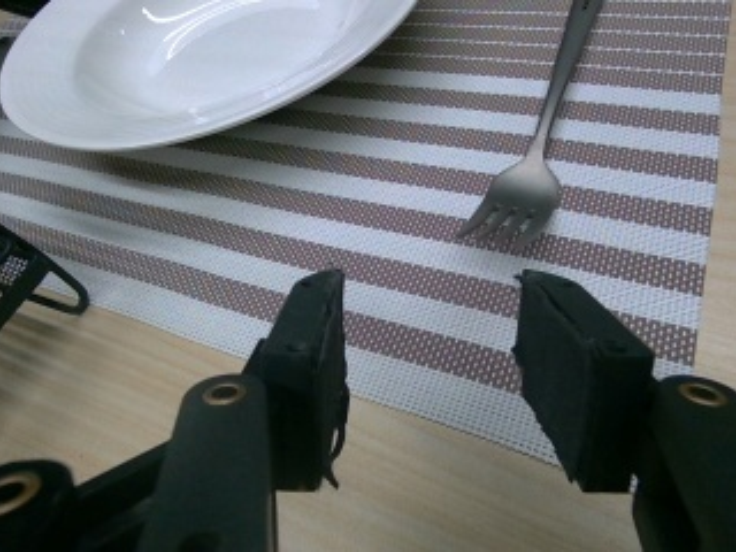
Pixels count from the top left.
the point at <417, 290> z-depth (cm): 16.3
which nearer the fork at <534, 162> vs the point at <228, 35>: fork at <534, 162>
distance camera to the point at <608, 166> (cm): 17.3
